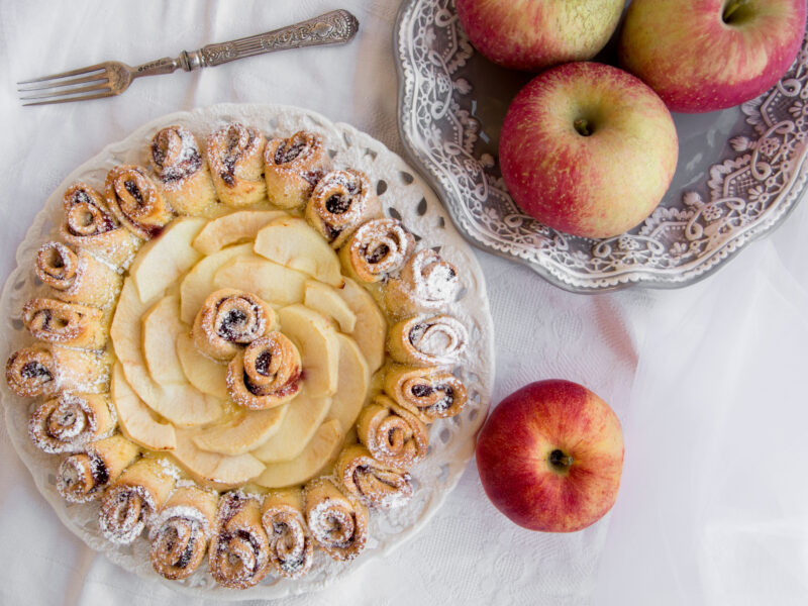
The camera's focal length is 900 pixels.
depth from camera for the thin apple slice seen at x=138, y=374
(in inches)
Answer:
18.3 inches
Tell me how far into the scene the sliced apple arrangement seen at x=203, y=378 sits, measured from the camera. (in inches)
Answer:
18.2 inches
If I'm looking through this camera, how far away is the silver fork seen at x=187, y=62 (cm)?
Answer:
49.5 centimetres
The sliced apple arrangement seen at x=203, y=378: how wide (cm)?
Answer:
14.3 centimetres
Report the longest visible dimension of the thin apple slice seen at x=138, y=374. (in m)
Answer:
0.072 metres
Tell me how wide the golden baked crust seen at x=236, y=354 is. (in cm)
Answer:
22.8 centimetres
